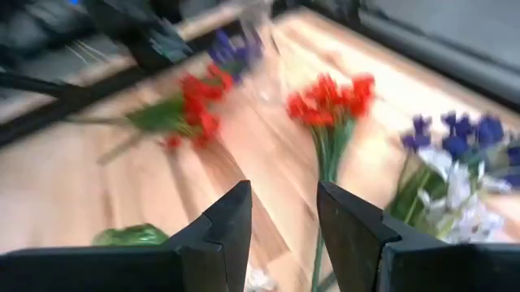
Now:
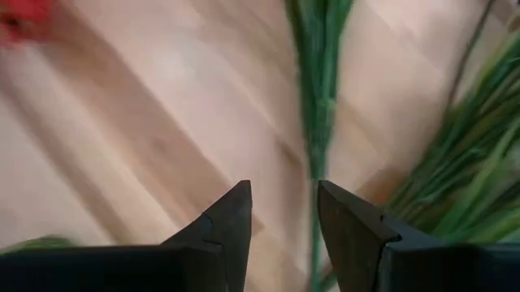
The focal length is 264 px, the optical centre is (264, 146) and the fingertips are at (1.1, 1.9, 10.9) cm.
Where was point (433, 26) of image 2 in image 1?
[385, 163]
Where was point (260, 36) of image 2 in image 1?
[302, 158]
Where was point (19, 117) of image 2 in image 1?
[174, 179]
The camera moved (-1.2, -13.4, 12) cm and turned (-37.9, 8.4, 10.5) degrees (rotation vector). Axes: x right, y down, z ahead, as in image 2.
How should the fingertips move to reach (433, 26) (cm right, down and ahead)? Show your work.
Same point in image 1: (385, 163)
Lens distortion: small
With the camera's turn undone = (385, 163) rotated by (37.9, -8.4, -10.5) degrees = (345, -53)
Disparity in x = 345 - 433 = -88 px
Pixels from centre = 345 - 264 = 81 px
Depth = (focal length * move right - pixels from centre * move ahead) / disparity = (264 * (-1.2) - 81 * 12) / (-88) = (-316.8 - 972) / (-88) = -1288.8 / (-88) = 14.6 cm
Right of the camera = (x - centre x) * depth / focal length = (433 - 264) * 14.6 / 264 = 9.3 cm
Down from the camera = (y - centre y) * depth / focal length = (26 - 146) * 14.6 / 264 = -6.6 cm
From the fingertips = (right, down, depth) - fingertips = (9.3, -6.6, 14.6) - (1.1, 1.9, 10.9) = (8.2, -8.5, 3.7) cm
Is that point where the fingertips would close? no
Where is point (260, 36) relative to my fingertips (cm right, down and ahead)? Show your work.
Same point in image 1: (302, 158)
Lens distortion: small
With the camera's turn undone = (302, 158) rotated by (37.9, -8.4, -10.5) degrees = (249, -45)
Disparity in y = -45 - 36 = -81 px
Pixels from centre = -45 - 146 = -191 px
Depth = (focal length * move down - pixels from centre * move ahead) / disparity = (264 * (-13.4) - (-191) * 12) / (-81) = (-3537.6 - (-2292)) / (-81) = -1245.6 / (-81) = 15.4 cm
Right of the camera = (x - centre x) * depth / focal length = (260 - 264) * 15.4 / 264 = -0.2 cm
Down from the camera = (y - centre y) * depth / focal length = (36 - 146) * 15.4 / 264 = -6.4 cm
From the fingertips = (right, down, depth) - fingertips = (-0.2, -6.4, 15.4) - (1.1, 1.9, 10.9) = (-1.3, -8.3, 4.5) cm
Is that point where the fingertips would close? no
